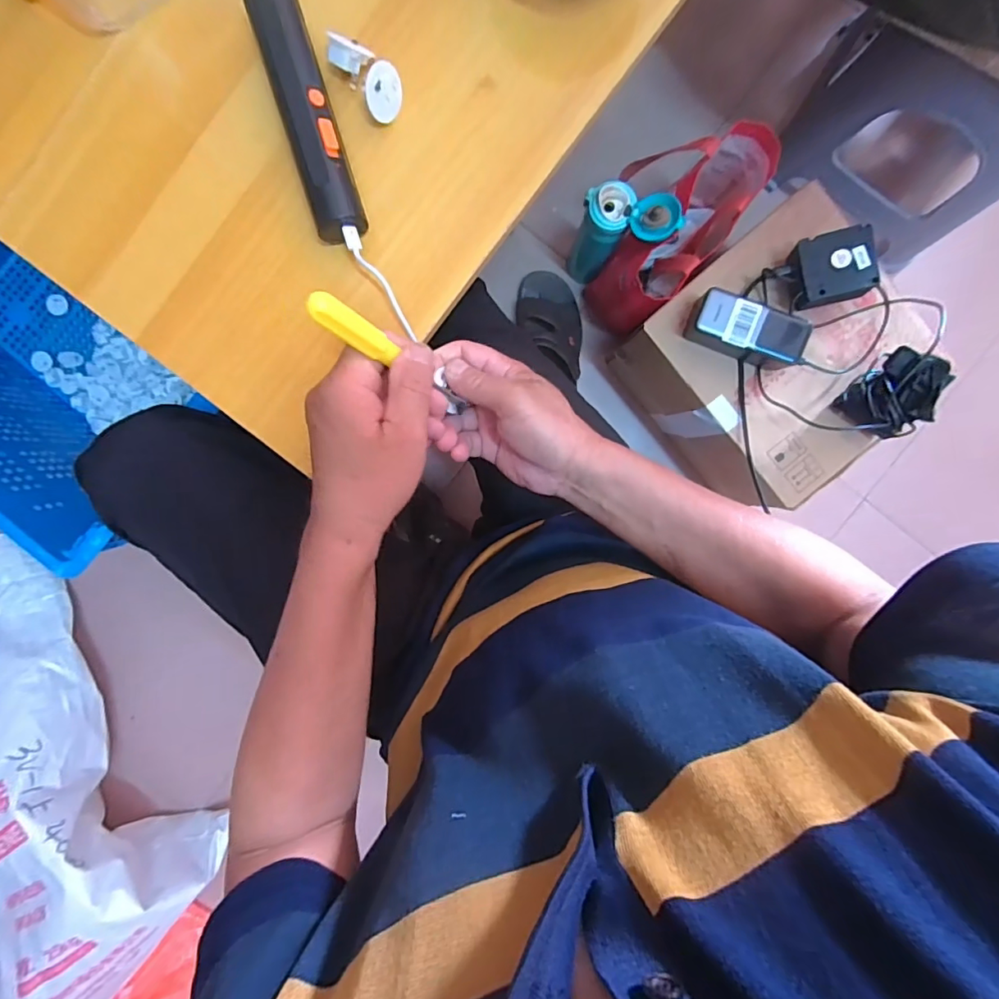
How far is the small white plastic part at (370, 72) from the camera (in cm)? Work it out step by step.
Edges: (328, 31), (396, 119)
True size ≈ 7.7 cm
Size in the image = √((396 − 328)² + (119 − 31)²) = 111 px
Focal length ≈ 510 px
Depth = focal length × true size / size in the image = 510 × 7.7 / 111 = 35.4 cm
